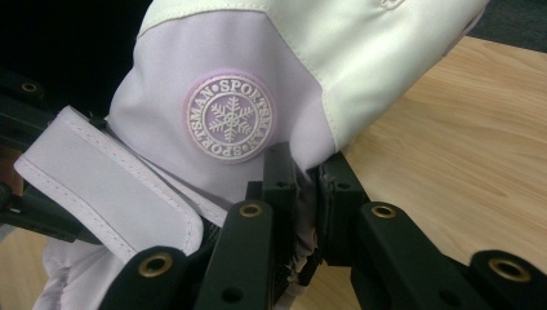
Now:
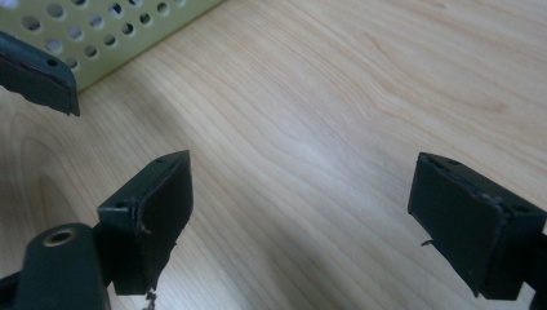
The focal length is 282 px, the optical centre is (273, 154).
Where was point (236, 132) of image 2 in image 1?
out of view
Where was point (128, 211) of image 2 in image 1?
on the gripper
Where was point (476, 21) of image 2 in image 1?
[537, 213]
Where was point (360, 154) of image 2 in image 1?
out of view
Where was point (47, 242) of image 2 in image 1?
on the gripper
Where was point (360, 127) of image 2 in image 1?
out of view
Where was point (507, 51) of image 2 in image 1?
out of view
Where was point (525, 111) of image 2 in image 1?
out of view
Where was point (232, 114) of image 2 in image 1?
out of view
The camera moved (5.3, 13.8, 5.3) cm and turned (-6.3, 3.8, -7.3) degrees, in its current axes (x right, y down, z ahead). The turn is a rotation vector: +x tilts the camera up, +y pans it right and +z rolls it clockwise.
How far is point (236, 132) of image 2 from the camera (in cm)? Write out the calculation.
Match in image 1: out of view, so can't triangulate
Estimated depth ≈ 17.1 cm
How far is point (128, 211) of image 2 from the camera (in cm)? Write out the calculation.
Match in image 1: it moves with the camera, so can't triangulate
Estimated depth ≈ 6.1 cm
